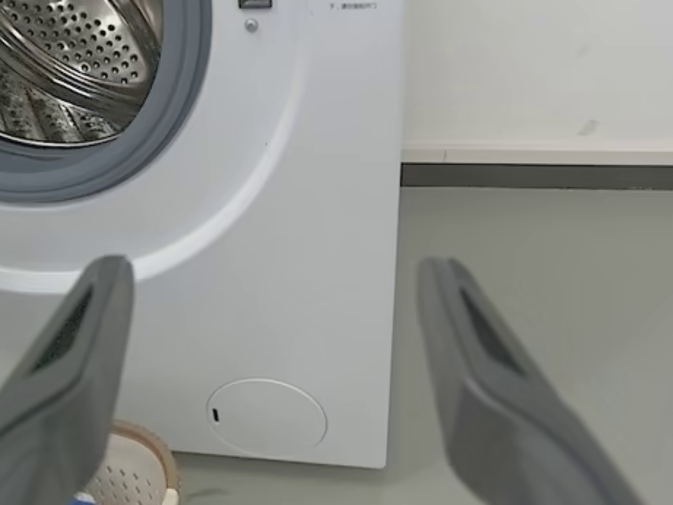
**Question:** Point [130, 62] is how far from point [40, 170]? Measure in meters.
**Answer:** 0.364 metres

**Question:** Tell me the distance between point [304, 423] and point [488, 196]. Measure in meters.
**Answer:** 0.616 metres

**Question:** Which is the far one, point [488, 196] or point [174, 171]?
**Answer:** Point [488, 196]

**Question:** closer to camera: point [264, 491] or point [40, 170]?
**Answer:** Point [40, 170]

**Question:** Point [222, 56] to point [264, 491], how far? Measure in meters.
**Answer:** 0.441 metres

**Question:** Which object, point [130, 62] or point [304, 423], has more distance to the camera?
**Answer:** Point [130, 62]

